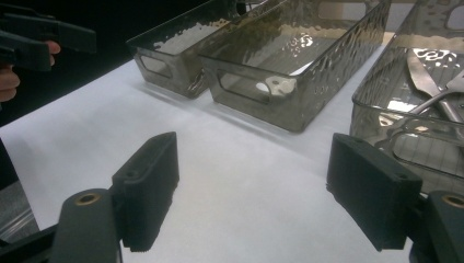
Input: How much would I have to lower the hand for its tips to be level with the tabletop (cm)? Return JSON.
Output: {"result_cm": 11.8}
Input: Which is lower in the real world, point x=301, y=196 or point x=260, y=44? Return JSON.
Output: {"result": "point x=301, y=196"}
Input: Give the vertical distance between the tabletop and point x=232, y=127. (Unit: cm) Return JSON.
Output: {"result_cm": 0.0}
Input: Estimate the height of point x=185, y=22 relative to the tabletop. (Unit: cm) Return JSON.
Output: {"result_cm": 6.1}
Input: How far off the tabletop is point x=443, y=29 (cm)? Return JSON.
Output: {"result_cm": 3.2}
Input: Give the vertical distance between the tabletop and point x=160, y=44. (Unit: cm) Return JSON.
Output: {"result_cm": 5.0}
